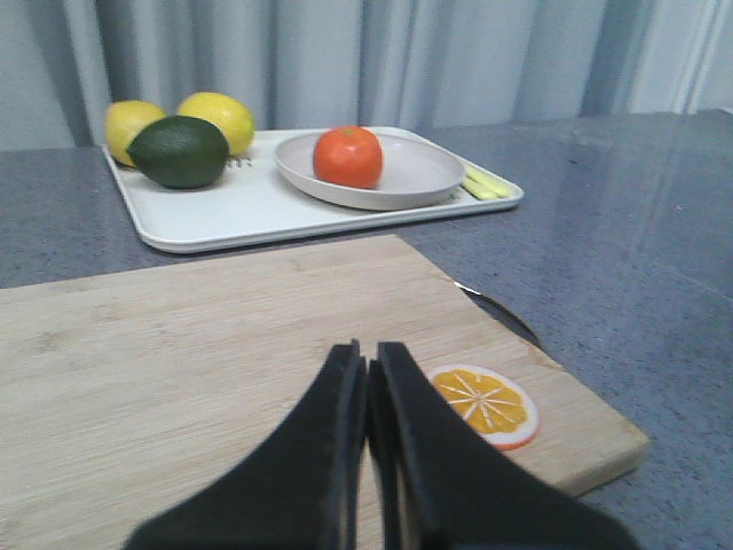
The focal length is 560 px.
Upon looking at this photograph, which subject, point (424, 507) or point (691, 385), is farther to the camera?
point (691, 385)

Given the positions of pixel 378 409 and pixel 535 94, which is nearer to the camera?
pixel 378 409

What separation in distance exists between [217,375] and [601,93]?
99.4cm

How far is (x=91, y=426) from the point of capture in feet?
0.809

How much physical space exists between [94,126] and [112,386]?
44.1 cm

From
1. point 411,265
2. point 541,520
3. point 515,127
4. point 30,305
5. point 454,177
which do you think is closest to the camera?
point 541,520

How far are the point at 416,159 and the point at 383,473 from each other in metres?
0.574

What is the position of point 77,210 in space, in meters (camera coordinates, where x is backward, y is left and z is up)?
(-0.471, 0.241, 0.033)

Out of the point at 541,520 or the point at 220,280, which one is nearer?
the point at 541,520

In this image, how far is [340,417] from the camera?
8.8 cm

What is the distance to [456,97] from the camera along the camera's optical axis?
0.879m

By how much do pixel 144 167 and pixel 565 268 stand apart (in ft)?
1.226

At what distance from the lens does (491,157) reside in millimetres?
743

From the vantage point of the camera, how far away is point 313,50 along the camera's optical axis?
71.8cm

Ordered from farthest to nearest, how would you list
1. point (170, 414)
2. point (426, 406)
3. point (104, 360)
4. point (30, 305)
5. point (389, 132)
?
point (389, 132), point (30, 305), point (104, 360), point (170, 414), point (426, 406)

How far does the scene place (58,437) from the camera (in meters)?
0.240

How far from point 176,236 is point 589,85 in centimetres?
86.3

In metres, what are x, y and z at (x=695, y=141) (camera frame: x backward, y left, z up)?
(-0.935, -0.542, 0.178)

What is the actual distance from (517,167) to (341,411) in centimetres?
66.3

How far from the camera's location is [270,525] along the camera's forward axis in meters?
0.059

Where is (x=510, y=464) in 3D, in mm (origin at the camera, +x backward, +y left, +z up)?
(-74, -19, -28)

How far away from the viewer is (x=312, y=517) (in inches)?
2.38

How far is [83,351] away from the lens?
11.43 inches
